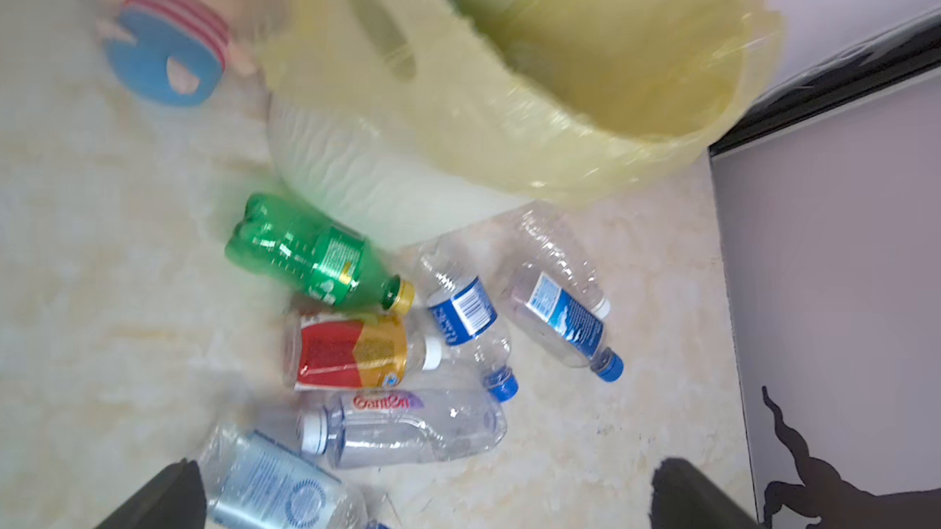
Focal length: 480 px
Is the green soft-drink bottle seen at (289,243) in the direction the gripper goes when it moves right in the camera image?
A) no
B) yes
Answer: A
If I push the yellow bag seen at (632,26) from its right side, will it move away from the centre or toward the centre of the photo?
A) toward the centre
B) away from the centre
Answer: A
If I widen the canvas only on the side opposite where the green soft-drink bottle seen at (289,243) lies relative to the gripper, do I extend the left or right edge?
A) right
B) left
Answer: A
